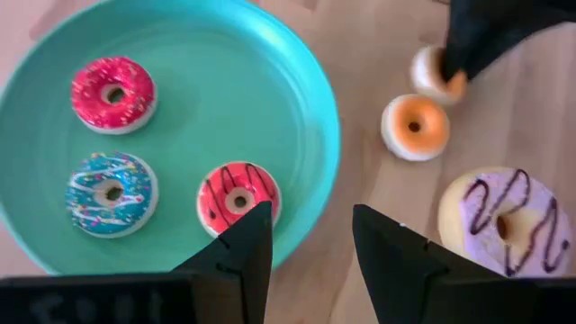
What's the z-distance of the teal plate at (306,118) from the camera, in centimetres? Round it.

Its depth is about 20 cm.

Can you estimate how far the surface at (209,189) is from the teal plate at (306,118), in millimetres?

About 82 mm.

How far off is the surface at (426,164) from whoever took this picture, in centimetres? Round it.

That's 21 cm.

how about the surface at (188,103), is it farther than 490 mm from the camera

No

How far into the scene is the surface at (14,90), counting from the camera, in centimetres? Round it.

Maybe 16 cm.

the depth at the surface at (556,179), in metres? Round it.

I'd say 0.22 m.

